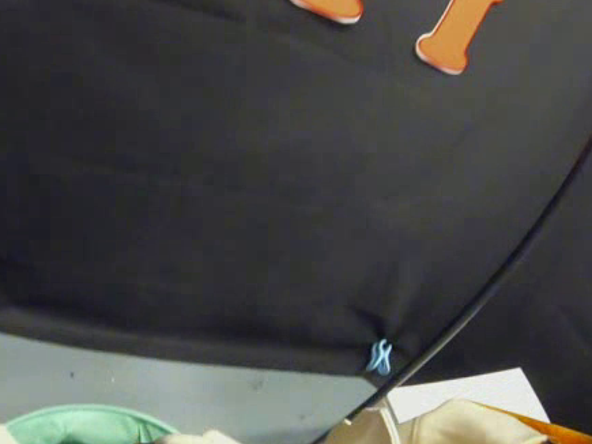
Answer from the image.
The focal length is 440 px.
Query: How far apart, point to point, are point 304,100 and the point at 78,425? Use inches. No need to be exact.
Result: 27 inches
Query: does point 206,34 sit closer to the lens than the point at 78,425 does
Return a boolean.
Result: false
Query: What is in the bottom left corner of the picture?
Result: It's a pale green item with a curved edge, which looks like fabric.
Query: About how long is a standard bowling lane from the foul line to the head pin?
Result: About 18 metres (60 feet).
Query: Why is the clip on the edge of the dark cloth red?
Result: The clip on the cloth isn't red; it's light blue.
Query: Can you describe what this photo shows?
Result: A large black cloth with orange cut-out shapes near the top hangs over a grey surface, with a small clip on its edge, a dark curved cable or rod crossing it, and some cream and green items along the bottom.
